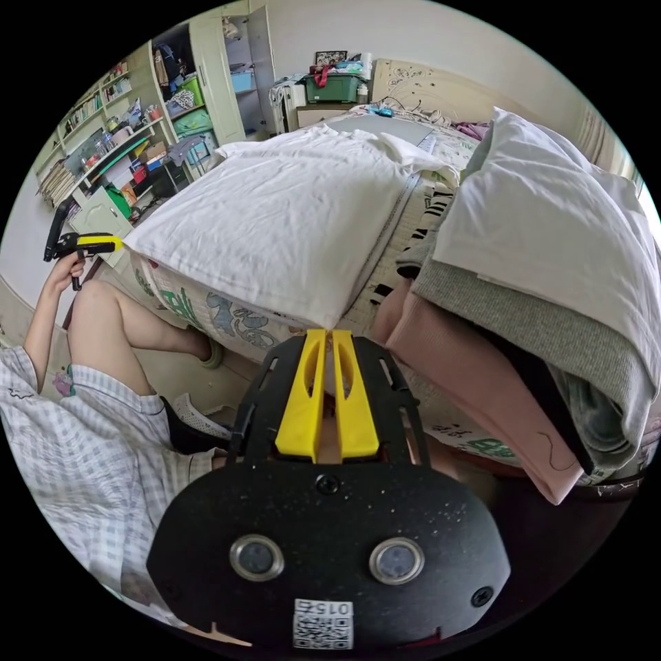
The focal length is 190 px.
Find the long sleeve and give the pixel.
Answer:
(290, 206)

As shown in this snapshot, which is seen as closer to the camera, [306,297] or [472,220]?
[472,220]

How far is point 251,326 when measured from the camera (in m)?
0.385

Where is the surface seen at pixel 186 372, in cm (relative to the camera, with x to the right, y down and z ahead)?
(-89.7, 22.8, 98.5)

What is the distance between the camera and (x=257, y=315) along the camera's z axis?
0.351 metres

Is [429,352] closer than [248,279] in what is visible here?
Yes

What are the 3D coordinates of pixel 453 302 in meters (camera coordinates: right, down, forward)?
(0.128, -0.034, 0.181)

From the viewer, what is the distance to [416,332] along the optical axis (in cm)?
22.2

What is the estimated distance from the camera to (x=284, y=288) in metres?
0.318

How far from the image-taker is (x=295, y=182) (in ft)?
1.315

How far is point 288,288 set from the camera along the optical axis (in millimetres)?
318

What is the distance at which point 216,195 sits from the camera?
0.410 m

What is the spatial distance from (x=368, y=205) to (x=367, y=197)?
2.7cm

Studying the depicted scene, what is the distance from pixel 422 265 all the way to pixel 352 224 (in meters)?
0.201

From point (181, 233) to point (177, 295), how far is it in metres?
0.168

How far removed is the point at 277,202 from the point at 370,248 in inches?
9.57

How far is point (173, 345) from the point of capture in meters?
0.750

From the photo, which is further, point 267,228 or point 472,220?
point 267,228
